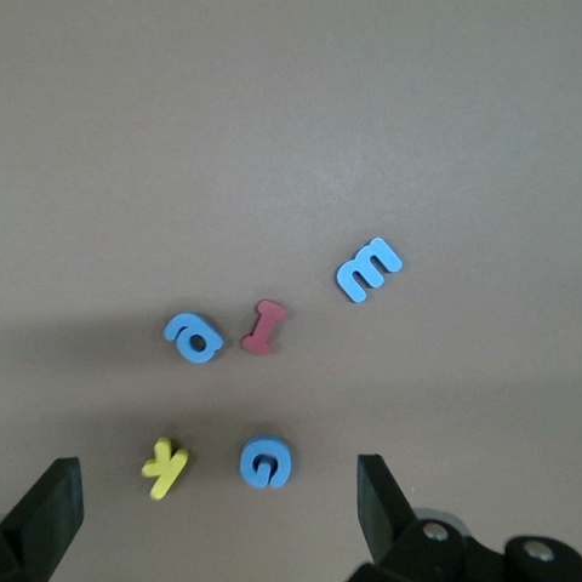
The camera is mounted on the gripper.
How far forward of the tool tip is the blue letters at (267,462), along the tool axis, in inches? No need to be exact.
5 in from the fingertips.

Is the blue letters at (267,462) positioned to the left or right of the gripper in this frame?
The answer is right.

